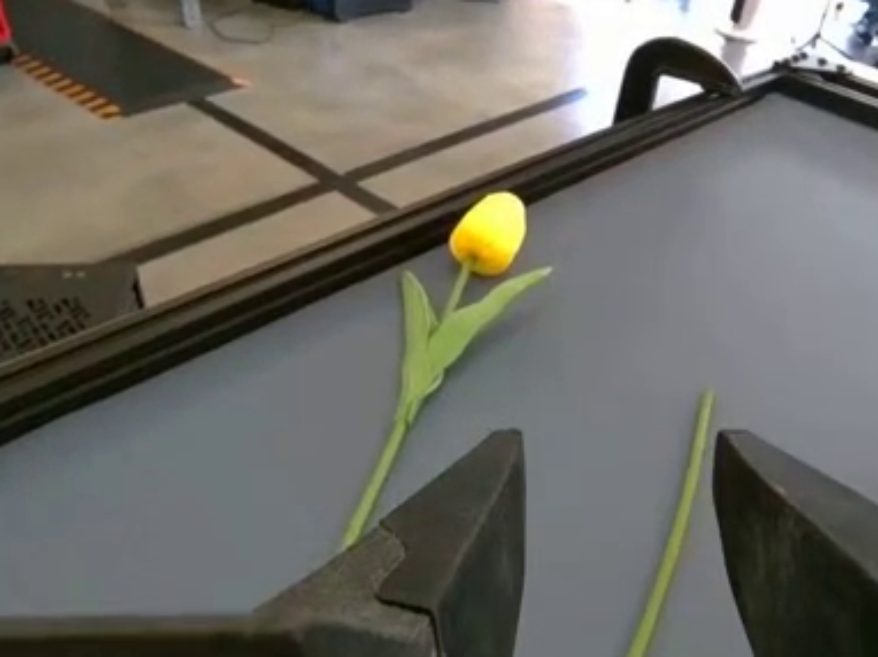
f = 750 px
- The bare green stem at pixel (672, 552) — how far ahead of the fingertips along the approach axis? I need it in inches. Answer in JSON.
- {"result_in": 5.2}
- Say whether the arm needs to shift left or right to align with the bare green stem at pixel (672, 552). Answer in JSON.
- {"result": "right"}
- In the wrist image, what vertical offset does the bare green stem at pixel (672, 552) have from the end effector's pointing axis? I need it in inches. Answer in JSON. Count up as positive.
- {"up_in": -4.4}
